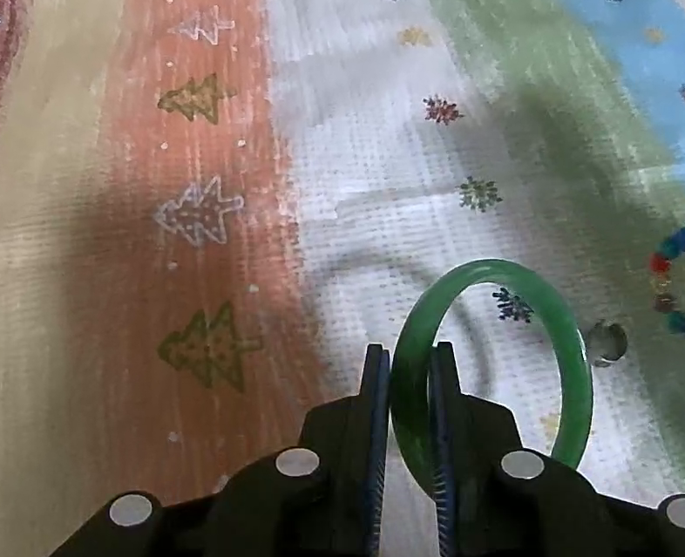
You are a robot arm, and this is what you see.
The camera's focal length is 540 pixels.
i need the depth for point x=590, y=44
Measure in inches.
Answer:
Around 12.4 in.
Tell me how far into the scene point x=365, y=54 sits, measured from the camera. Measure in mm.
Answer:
Roughly 295 mm.
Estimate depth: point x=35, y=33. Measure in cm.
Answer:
Looks like 30.0 cm.
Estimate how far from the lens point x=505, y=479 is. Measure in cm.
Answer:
7.5 cm or so.
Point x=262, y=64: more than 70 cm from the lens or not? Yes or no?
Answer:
no
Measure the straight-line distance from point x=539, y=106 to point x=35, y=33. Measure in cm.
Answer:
Somewhere around 33.9 cm.
